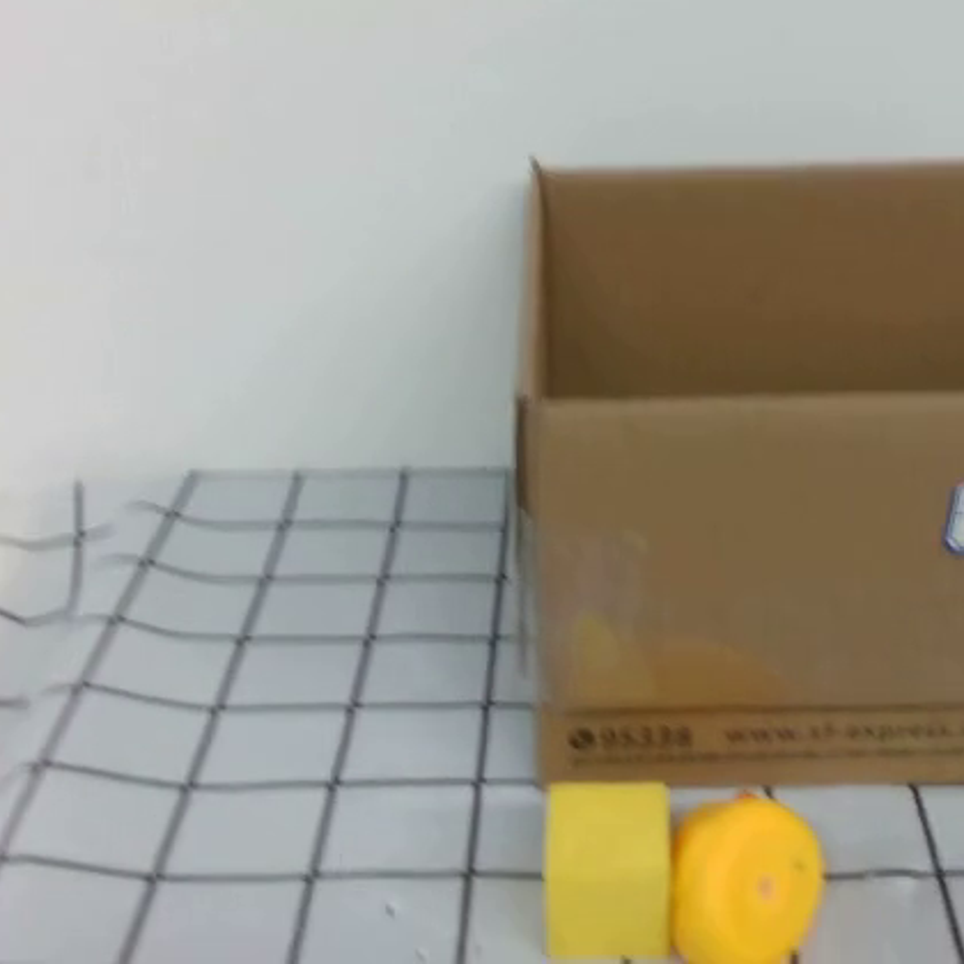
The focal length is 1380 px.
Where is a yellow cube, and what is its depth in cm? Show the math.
Location: (609, 850)
Endpoints: (545, 871), (669, 871)
Apparent size = 669 - 545 = 124 px
Actual size ≈ 3.5 cm
Depth = focal length * actual size / apparent size = 1380 * 3.5 / 124 = 39.0 cm
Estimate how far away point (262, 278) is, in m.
0.605
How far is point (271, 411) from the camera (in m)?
0.638
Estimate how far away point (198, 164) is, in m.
0.579
